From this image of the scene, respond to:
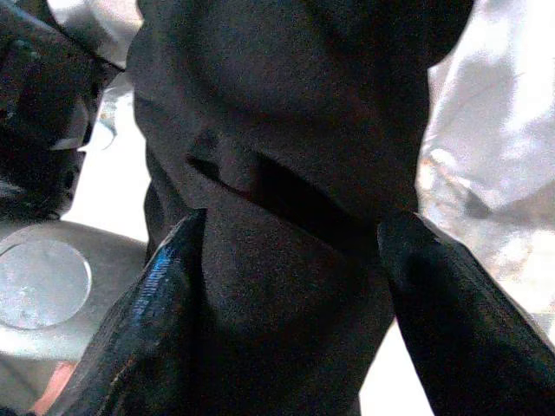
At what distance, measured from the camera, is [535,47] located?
0.402 m

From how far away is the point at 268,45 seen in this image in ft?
0.244

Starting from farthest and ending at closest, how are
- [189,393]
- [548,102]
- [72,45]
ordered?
[548,102], [72,45], [189,393]

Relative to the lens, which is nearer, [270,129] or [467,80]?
[270,129]

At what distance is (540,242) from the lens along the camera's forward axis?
700 mm

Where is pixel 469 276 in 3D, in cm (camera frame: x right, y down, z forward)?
(3.6, 1.4, 6.6)

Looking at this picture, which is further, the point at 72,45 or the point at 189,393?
the point at 72,45

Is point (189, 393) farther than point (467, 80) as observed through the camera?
No

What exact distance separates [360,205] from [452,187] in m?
0.774

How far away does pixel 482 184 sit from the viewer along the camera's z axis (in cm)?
70.5

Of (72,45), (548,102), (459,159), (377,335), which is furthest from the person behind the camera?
(459,159)

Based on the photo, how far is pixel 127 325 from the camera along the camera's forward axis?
60 mm

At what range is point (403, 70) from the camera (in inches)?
3.46

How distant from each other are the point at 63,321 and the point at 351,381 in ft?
0.608

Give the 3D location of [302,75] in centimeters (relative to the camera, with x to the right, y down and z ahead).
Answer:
(0.5, -2.8, 7.4)

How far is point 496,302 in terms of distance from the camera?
6.2 cm

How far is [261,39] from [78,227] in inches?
8.00

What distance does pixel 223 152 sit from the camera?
0.082 metres

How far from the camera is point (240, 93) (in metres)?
0.078

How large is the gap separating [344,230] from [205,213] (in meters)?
0.036

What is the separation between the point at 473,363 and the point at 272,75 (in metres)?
0.068

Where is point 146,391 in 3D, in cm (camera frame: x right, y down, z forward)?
(-2.2, 3.1, 5.7)

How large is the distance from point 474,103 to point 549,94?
0.087 metres
